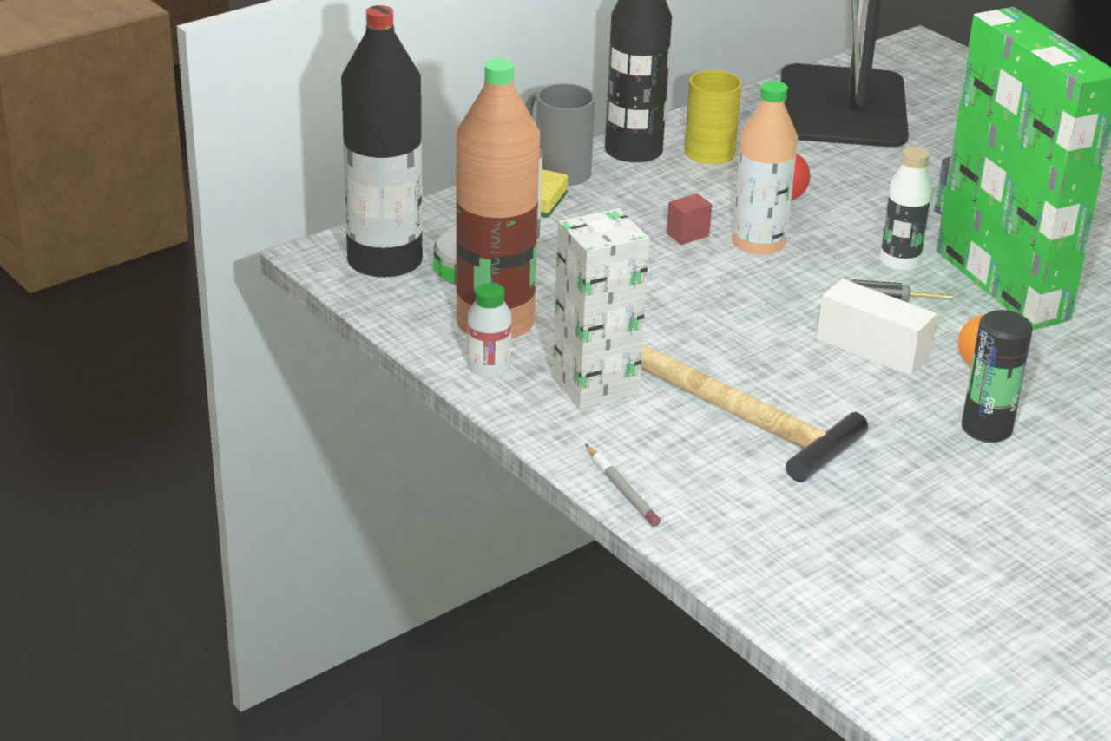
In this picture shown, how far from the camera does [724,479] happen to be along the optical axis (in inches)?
77.30

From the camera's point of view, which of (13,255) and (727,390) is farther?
(13,255)

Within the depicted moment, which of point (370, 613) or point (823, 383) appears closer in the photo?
point (823, 383)

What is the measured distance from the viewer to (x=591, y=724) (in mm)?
2836

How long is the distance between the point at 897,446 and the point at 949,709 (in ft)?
1.264

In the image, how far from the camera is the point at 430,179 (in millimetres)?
2587

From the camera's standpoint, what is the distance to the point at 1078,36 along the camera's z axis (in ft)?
16.065

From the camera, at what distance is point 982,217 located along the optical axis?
7.382ft

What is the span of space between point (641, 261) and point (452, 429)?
35.91 inches

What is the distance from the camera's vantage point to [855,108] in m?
2.635

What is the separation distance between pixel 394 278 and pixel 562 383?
11.37 inches

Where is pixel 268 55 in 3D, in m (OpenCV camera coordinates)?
(-0.340, -0.373, 2.330)

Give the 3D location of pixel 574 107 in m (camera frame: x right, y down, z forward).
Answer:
(0.023, -0.331, 2.470)

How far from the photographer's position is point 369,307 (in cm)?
220.9

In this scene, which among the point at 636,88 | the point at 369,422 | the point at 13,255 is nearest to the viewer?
the point at 636,88

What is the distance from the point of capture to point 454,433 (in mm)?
2850

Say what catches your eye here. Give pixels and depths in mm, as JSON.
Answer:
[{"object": "bottle", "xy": [489, 332], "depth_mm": 2069}, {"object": "box", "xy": [600, 307], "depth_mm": 1993}]

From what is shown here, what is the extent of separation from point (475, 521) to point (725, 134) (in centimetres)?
78.7
